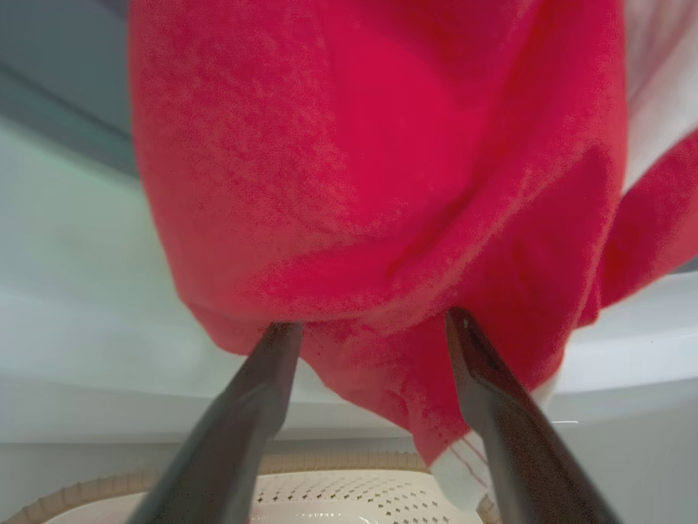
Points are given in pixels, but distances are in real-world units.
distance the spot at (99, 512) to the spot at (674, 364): 10 in
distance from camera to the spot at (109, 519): 7 in
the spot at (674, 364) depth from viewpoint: 6 in
